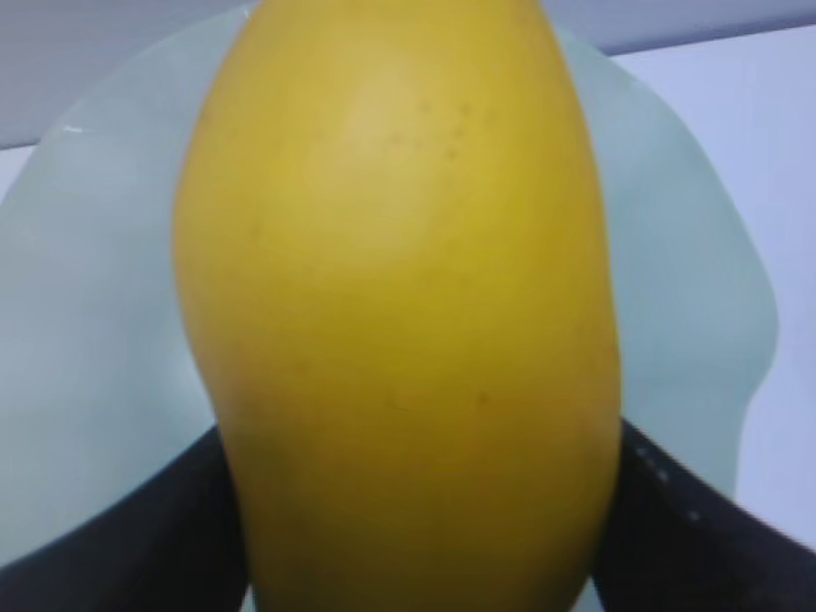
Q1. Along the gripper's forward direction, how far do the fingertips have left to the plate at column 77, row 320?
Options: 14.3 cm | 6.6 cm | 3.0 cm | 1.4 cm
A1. 6.6 cm

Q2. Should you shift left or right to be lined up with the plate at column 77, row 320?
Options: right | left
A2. left

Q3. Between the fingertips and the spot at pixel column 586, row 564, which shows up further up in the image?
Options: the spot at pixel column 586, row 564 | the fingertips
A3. the fingertips

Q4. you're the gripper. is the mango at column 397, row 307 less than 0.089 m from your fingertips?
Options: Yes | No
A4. Yes

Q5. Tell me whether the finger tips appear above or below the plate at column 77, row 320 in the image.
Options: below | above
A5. below

